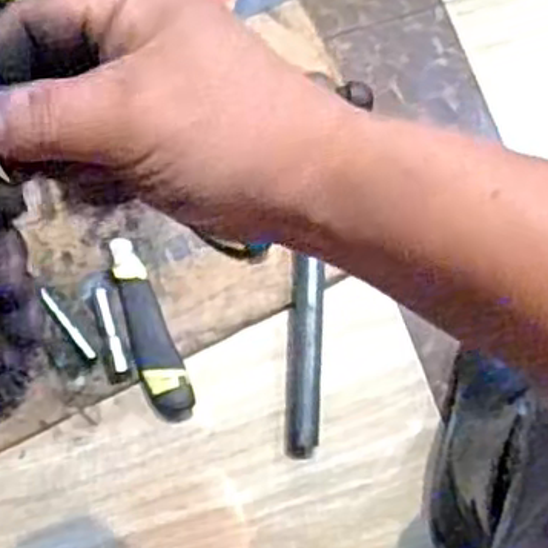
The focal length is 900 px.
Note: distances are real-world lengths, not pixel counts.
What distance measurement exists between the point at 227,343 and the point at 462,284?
51.2cm

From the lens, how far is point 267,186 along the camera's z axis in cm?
27.7

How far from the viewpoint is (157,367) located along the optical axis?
0.781 m

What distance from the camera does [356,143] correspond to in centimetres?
27.6

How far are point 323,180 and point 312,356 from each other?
52.3 centimetres

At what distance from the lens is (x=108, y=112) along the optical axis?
269mm

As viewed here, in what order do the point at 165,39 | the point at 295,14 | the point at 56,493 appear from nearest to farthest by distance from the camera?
the point at 165,39 → the point at 56,493 → the point at 295,14

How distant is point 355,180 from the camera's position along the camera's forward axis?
27.7 centimetres

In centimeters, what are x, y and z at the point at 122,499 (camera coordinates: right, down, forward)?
(-13.2, 19.7, 76.7)

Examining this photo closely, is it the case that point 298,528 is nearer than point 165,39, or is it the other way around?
point 165,39

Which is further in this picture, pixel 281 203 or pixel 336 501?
pixel 336 501

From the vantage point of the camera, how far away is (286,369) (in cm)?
79.4

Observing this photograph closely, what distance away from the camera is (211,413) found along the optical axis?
78.8 centimetres

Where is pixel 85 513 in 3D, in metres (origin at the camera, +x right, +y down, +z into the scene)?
(-0.163, 0.208, 0.758)

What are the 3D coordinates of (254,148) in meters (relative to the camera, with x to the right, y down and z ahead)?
(-0.006, -0.037, 0.270)

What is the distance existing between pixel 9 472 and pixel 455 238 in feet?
1.887

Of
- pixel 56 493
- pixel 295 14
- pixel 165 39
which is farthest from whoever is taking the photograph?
pixel 295 14

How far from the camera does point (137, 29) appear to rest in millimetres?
275

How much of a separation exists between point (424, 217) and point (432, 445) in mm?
553

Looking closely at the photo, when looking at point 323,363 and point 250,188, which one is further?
point 323,363

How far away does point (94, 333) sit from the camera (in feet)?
2.559

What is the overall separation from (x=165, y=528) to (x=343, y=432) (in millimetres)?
177

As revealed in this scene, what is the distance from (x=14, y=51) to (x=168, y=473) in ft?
1.842
